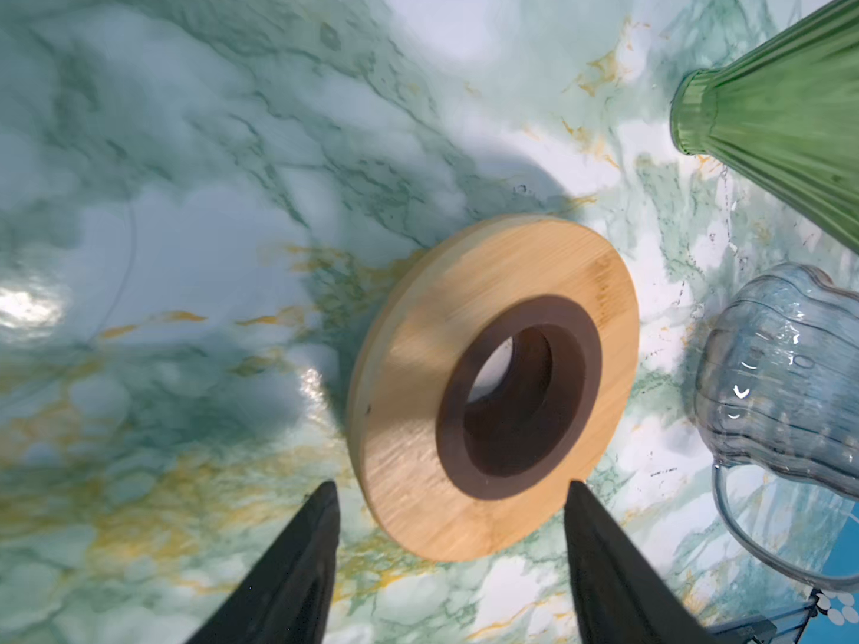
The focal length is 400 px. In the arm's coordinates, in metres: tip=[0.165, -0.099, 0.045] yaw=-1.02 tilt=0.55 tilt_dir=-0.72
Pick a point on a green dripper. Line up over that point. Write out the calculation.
Green dripper: pixel (848, 114)
Going straight down, the gripper lands at: (424, 470)
Error right in the image ≈ 0.100 m
Error up in the image ≈ 0.081 m
Image right, in the arm's axes = (cos(yaw), sin(yaw)) = (cos(-1.02), sin(-1.02)) = (0.523, -0.852)
Image up, in the arm's axes = (-sin(yaw), cos(yaw)) = (0.852, 0.523)
Move = error right × image right + error up × image up = 0.100 × (0.523, -0.852) + 0.081 × (0.852, 0.523) = (0.121, -0.043) m
New position = tip + move = (0.165, -0.099) + (0.121, -0.043) = (0.286, -0.142) m
Length of the move = √(0.121² + (-0.043)²) = 0.128 m
Lined up before moving (within 0.02 m)? 0.128 ≥ 0.02, so no
